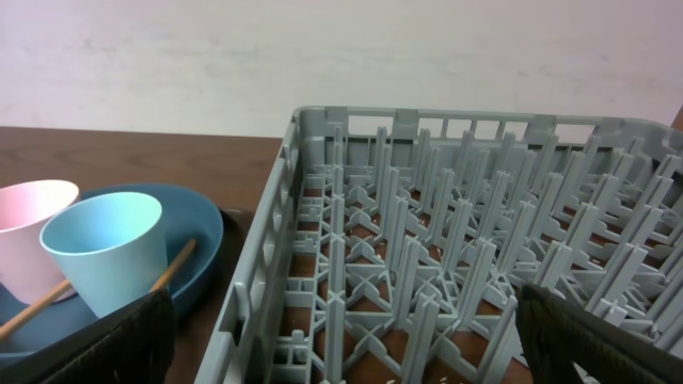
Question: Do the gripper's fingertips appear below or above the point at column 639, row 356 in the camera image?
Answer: The gripper's fingertips appear above the point at column 639, row 356 in the camera image.

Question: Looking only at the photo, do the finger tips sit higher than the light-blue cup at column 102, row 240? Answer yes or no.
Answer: No.

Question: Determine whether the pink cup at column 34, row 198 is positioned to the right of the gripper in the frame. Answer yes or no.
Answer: no

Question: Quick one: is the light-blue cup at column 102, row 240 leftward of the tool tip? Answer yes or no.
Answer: yes

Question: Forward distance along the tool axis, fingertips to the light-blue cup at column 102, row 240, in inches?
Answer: Around 6.5 inches forward.

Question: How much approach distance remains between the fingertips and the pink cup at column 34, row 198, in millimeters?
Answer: The pink cup at column 34, row 198: 189 millimeters.

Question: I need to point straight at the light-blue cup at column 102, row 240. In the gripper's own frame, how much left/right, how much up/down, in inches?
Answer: Go 7.6 inches left and 3.3 inches down.

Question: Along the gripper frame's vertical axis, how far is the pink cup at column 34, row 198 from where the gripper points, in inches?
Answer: It's 2.2 inches down.

